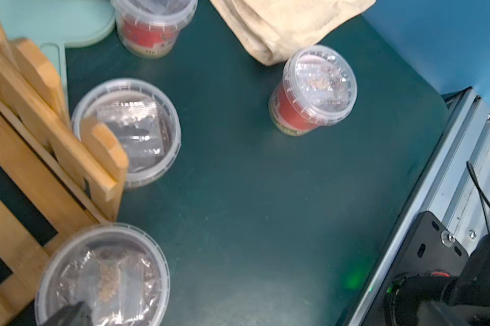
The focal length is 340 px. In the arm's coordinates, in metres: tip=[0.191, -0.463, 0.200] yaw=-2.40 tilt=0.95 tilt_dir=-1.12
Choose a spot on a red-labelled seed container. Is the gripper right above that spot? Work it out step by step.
Red-labelled seed container: pixel (153, 6)
Going straight down, the gripper lands at: (174, 296)
Gap right in the image ≈ -0.034 m
Gap up in the image ≈ 0.183 m
Image right, in the arm's axes = (cos(yaw), sin(yaw)) = (cos(-2.40), sin(-2.40)) = (-0.737, -0.675)
Image up, in the arm's axes = (-sin(yaw), cos(yaw)) = (0.675, -0.737)
Move = gap right * image right + gap up * image up = -0.034 * (-0.737, -0.675) + 0.183 * (0.675, -0.737) = (0.149, -0.112) m
New position = tip + move = (0.191, -0.463) + (0.149, -0.112) = (0.340, -0.575) m
Length of the move = sqrt(0.149^2 + (-0.112)^2) = 0.186 m
Lined up (within 0.02 m)? 0.186 >= 0.02, so no
